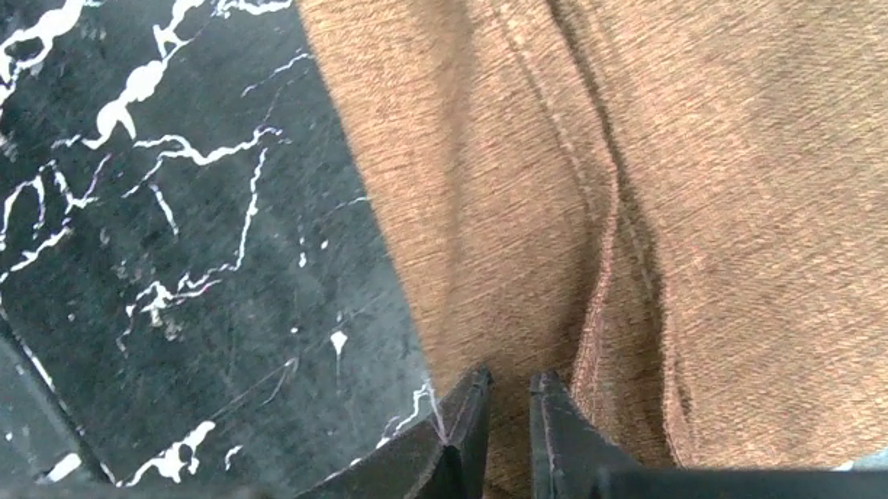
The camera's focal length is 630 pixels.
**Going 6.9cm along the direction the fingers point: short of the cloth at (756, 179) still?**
no

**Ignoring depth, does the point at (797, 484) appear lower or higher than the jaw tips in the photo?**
The point at (797, 484) is lower in the photo.

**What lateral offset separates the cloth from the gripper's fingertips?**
Around 6.1cm right.

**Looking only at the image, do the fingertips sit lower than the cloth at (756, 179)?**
Yes.

